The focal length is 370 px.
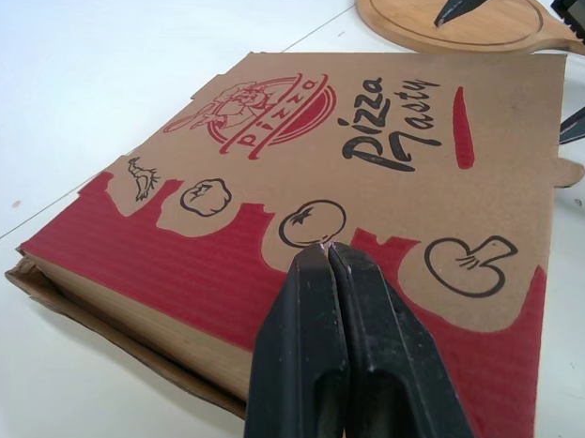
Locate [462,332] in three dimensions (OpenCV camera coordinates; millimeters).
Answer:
(42, 28, 91)

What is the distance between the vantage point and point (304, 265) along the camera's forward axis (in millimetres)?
79

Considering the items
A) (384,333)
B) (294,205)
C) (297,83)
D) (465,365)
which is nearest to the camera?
(384,333)

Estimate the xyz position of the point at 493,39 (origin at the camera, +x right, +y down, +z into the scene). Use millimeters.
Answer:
(199, -178, 361)

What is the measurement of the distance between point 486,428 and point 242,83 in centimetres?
19.2

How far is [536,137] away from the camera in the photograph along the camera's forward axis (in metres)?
0.135

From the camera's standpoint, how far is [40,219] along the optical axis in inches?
8.59

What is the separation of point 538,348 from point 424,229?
0.137 ft

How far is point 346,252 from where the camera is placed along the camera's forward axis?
8.8cm

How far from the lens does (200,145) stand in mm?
168

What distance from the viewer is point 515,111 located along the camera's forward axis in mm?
149

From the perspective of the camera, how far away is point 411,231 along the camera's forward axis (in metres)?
0.112

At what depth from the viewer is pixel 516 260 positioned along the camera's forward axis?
0.326 feet

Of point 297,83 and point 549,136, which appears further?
point 297,83

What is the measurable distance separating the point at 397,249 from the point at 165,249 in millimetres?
77

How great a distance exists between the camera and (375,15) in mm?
385

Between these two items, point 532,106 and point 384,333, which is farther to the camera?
point 532,106

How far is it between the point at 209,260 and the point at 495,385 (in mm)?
85

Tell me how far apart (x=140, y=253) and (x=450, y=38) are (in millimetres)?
364

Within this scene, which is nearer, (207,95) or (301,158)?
(301,158)

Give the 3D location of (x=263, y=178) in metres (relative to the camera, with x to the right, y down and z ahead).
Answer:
(-0.011, -0.016, 0.143)

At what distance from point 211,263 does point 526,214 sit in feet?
0.321

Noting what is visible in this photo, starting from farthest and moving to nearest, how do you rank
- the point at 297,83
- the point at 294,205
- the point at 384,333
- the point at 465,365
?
the point at 297,83
the point at 294,205
the point at 465,365
the point at 384,333
